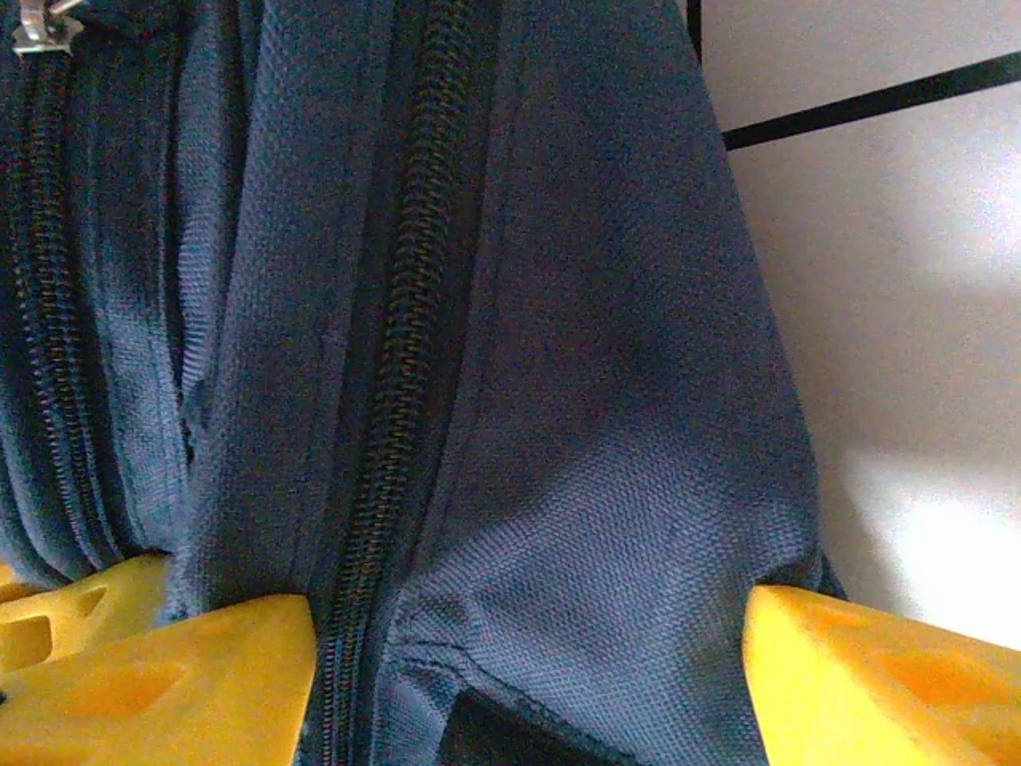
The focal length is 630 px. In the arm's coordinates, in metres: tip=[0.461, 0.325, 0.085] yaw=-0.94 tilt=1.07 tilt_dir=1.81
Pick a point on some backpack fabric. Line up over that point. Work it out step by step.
Backpack fabric: pixel (607, 415)
Going straight down, the gripper lands at: (567, 608)
Offset right in the picture ≈ 0.002 m
Offset up in the picture ≈ 0.030 m
Picture right, in the arm's axes = (cos(yaw), sin(yaw)) = (cos(-0.94), sin(-0.94)) = (0.590, -0.808)
Picture up, in the arm's axes = (-sin(yaw), cos(yaw)) = (0.808, 0.590)
Move = offset right × picture right + offset up × picture up = 0.002 × (0.590, -0.808) + 0.030 × (0.808, 0.590) = (0.025, 0.016) m
Target = tip + move = (0.461, 0.325) + (0.025, 0.016) = (0.486, 0.341) m
Distance to move = √(0.025² + 0.016²) = 0.030 m
Lined up before the move (within 0.02 m)? 0.030 ≥ 0.02, so no
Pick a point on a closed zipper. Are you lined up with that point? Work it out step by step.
Closed zipper: pixel (407, 305)
Going straight down, the gripper lands at: (567, 608)
Offset right in the picture ≈ -0.008 m
Offset up in the picture ≈ 0.047 m
Picture right, in the arm's axes = (cos(yaw), sin(yaw)) = (cos(-0.94), sin(-0.94)) = (0.590, -0.808)
Picture up, in the arm's axes = (-sin(yaw), cos(yaw)) = (0.808, 0.590)
Move = offset right × picture right + offset up × picture up = -0.008 × (0.590, -0.808) + 0.047 × (0.808, 0.590) = (0.033, 0.034) m
Target = tip + move = (0.461, 0.325) + (0.033, 0.034) = (0.494, 0.359) m
Distance to move = √(0.033² + 0.034²) = 0.047 m
Lined up (within 0.02 m)? 0.047 ≥ 0.02, so no
